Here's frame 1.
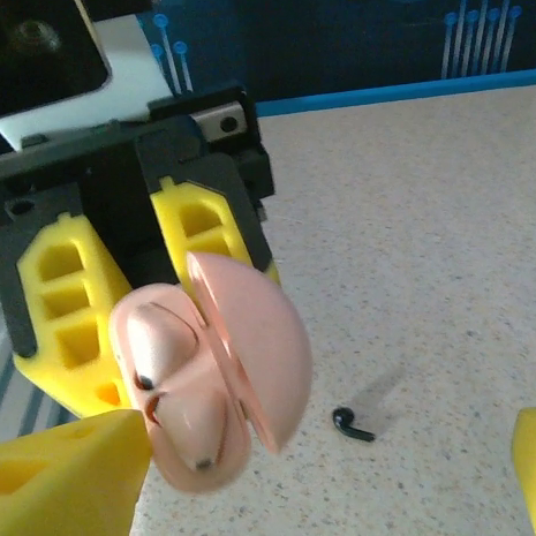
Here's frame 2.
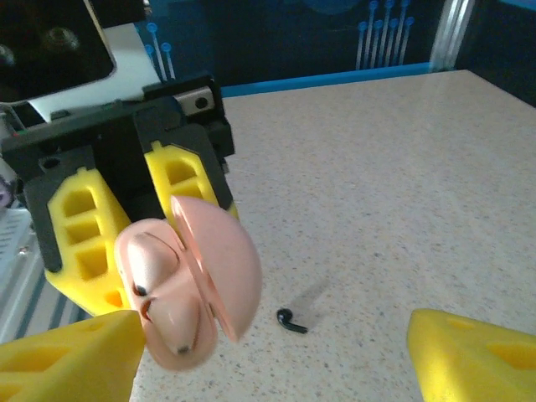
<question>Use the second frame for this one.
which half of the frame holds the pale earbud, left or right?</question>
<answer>Left</answer>
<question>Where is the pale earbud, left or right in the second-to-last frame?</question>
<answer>Left</answer>
